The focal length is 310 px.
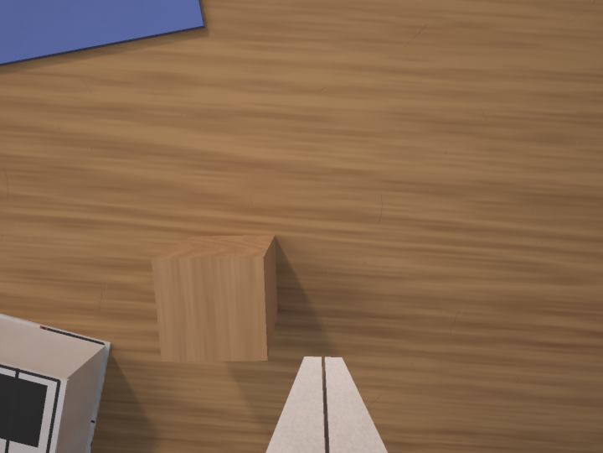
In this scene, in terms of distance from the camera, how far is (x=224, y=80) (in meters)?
0.127

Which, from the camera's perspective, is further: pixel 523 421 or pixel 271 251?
pixel 523 421

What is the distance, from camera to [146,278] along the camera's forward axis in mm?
142

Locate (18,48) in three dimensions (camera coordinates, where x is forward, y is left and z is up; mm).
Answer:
(124, 114, 72)

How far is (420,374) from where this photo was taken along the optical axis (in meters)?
0.148

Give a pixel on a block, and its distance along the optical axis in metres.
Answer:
(216, 299), 0.104 metres

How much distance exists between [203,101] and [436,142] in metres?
0.099

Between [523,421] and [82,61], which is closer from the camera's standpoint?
[82,61]

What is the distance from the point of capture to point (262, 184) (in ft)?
0.440

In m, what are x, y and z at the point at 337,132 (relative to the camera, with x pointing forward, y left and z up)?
(0.130, -0.015, 0.039)

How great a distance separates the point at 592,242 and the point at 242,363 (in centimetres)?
16.8

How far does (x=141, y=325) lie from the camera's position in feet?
0.479

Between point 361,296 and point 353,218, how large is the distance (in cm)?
3.6

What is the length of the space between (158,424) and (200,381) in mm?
33

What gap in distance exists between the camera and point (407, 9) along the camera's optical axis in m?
0.122

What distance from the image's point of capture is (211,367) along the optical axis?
0.149 m

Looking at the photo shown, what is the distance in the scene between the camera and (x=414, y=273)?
14.0 centimetres
